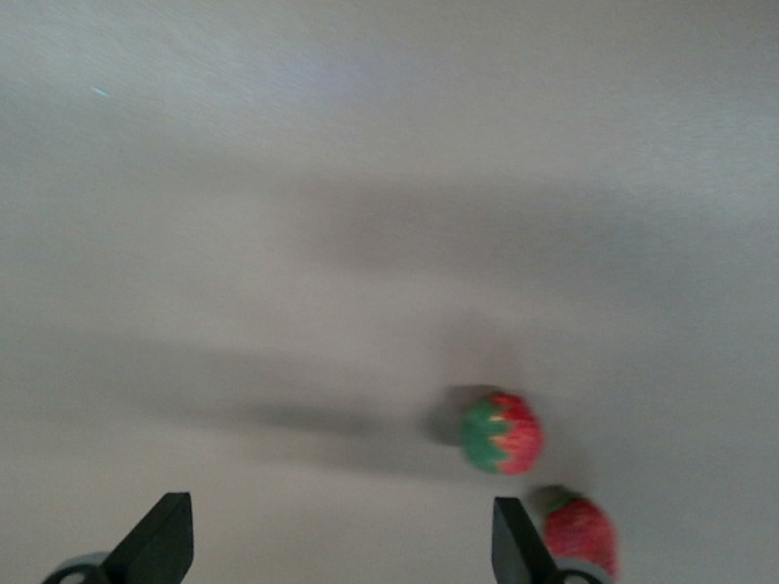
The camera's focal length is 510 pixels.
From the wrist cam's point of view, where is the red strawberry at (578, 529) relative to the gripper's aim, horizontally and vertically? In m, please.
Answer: 0.093 m right, then 0.032 m down
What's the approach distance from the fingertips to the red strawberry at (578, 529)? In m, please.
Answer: about 0.041 m
